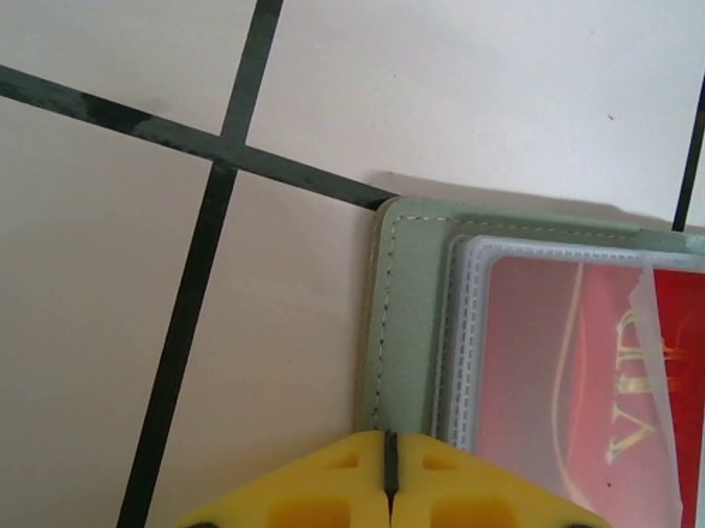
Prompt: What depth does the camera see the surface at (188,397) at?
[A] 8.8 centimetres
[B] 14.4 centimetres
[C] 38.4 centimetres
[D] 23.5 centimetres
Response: A

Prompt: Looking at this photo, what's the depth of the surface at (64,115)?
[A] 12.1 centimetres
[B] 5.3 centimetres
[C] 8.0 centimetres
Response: C

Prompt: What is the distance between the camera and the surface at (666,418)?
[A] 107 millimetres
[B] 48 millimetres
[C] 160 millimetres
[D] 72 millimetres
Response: A

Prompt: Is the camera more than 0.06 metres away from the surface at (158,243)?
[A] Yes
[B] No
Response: A

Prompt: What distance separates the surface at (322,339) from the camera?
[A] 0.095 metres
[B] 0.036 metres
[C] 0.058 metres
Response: A

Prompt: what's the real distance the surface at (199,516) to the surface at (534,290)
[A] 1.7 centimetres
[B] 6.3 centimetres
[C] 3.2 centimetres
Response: B

